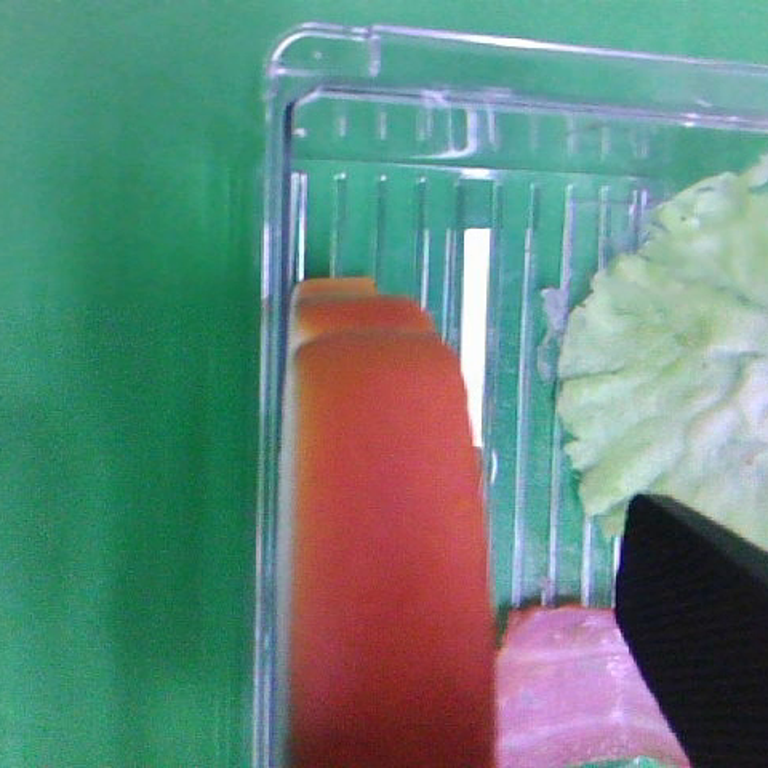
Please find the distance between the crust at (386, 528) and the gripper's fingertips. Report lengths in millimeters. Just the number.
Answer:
45
